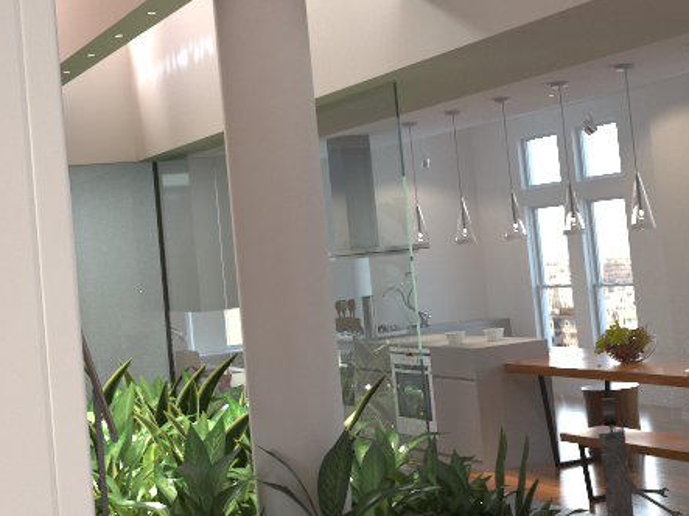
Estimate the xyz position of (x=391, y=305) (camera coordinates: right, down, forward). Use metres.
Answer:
(0.20, 0.20, 5.95)

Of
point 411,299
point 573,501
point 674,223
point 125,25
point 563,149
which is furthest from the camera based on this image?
point 563,149

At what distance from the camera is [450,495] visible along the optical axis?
197 inches

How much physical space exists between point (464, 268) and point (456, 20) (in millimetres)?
9523

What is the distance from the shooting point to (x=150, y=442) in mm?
6608

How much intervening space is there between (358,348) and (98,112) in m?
3.26

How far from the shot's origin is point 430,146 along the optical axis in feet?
46.7

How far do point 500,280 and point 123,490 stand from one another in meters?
8.44

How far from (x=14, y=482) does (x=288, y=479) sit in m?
3.61

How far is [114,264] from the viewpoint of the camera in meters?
8.89

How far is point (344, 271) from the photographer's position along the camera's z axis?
6.37 meters

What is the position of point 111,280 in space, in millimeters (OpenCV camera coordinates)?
(-1495, 141, 8882)

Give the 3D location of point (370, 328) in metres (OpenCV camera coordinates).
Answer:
(0.12, 0.31, 6.16)

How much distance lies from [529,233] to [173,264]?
18.5 ft

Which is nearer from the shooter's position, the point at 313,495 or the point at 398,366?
the point at 313,495

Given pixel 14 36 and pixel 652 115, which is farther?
pixel 652 115

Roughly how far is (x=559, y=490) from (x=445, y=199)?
609 centimetres

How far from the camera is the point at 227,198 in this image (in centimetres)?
776

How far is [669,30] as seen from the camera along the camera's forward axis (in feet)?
16.3

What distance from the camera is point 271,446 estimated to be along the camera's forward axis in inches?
186

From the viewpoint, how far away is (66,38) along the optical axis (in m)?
7.12

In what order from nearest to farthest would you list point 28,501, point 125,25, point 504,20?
1. point 28,501
2. point 504,20
3. point 125,25

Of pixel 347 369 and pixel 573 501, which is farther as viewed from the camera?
pixel 573 501
